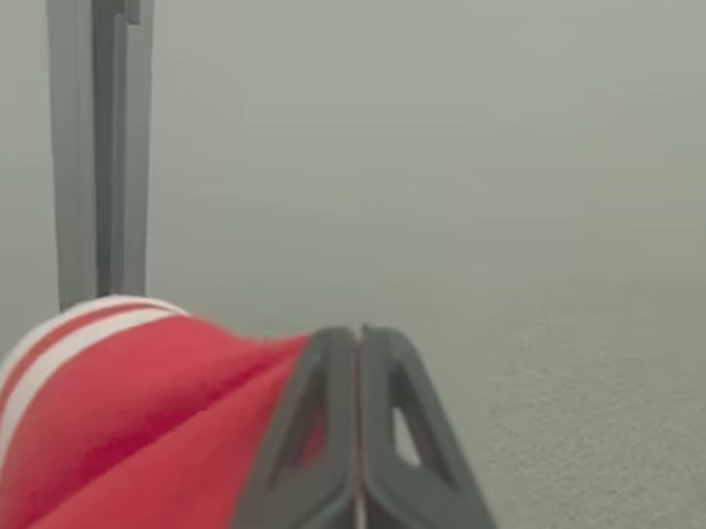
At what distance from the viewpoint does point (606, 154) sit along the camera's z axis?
3.041 ft

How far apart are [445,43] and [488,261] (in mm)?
248

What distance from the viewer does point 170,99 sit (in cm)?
65.4

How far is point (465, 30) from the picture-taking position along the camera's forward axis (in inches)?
29.98

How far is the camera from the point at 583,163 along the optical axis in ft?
2.998

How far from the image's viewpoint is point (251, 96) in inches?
26.98

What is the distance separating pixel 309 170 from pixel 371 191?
0.070 m

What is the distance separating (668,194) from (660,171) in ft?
0.136

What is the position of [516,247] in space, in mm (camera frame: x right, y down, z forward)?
(173, -17, 915)

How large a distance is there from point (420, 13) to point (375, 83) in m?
0.069

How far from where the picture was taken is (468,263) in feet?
2.920

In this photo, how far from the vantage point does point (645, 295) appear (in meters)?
0.559

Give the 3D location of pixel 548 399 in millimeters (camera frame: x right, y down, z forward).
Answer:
(94, 65, 412)

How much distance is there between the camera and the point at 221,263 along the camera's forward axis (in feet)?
2.426

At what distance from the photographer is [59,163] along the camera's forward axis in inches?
24.67

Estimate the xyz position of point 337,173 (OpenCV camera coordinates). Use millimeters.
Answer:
(-13, -78, 757)

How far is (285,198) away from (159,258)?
0.382ft

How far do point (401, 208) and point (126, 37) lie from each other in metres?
0.301
